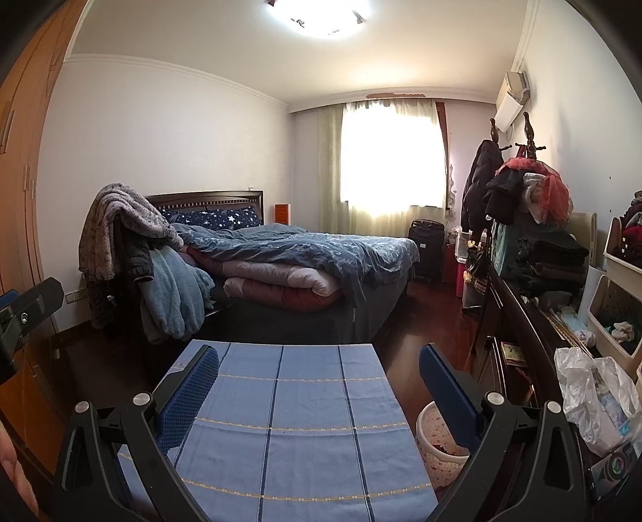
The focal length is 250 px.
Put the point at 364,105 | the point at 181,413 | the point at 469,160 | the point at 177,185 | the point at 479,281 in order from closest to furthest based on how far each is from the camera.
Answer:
the point at 181,413 → the point at 479,281 → the point at 177,185 → the point at 469,160 → the point at 364,105

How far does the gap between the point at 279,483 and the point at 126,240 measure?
0.90 m

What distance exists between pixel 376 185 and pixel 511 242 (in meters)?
2.50

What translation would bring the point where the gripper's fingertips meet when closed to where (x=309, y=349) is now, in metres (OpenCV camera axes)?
(-0.024, 0.177, 0.564)

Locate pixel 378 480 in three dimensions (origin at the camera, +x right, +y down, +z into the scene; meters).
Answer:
(0.102, 0.337, 0.294)

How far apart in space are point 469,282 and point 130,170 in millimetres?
3311

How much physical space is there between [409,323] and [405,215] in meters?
1.71

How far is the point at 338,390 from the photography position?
0.53 m

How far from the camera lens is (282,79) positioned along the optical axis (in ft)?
7.99

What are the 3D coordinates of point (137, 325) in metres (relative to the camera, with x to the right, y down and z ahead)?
(-0.751, 0.205, 0.817)

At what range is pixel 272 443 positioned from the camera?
37.6cm

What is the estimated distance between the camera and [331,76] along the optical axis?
234.9 cm

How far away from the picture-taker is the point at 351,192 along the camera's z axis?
3324mm

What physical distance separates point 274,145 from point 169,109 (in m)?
1.78

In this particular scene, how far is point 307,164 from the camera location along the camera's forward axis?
3565 millimetres

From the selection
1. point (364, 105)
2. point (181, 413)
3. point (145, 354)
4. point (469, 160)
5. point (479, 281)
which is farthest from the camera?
point (364, 105)

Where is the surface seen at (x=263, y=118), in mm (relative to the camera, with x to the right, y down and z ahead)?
(-780, -2294, 2989)

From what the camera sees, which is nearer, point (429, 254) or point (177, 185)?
point (177, 185)

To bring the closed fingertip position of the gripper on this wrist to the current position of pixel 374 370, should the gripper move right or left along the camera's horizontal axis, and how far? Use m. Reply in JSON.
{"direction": "right", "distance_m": 0.149}

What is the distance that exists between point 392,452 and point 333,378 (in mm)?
253

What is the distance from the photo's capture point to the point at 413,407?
1040 mm

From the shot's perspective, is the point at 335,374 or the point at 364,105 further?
the point at 364,105

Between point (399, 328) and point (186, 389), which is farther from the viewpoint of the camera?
point (399, 328)

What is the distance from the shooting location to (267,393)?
512 mm

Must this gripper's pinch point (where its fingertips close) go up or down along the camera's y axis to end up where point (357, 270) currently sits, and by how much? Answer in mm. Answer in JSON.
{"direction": "up", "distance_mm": 58}

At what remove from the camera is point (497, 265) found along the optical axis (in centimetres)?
102.7

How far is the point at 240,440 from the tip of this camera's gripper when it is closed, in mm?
396
